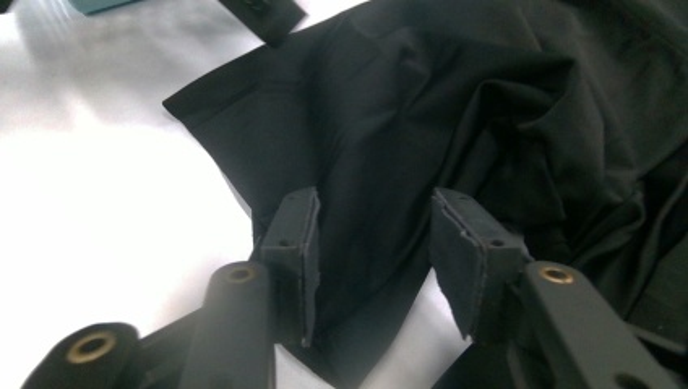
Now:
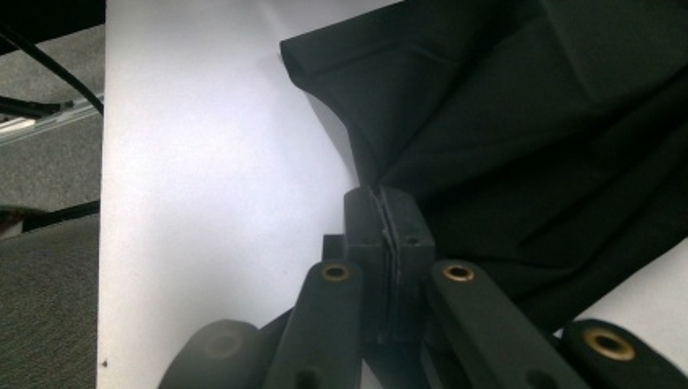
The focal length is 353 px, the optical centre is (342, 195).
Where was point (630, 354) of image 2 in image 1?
on the gripper
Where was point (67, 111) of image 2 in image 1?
out of view
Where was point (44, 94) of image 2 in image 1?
out of view
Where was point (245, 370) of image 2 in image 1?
on the gripper
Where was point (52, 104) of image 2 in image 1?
out of view
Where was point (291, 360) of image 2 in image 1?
on the gripper
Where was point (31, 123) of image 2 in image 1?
out of view
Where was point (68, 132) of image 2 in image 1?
out of view
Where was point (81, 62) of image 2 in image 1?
out of view
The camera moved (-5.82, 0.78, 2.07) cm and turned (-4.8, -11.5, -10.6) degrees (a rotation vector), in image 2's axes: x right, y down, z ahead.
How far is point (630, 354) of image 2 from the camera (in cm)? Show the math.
In image 1: it moves with the camera, so can't triangulate
Depth by eye: about 5.2 cm
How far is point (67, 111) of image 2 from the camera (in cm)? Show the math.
In image 1: out of view, so can't triangulate
Depth by eye: about 122.0 cm
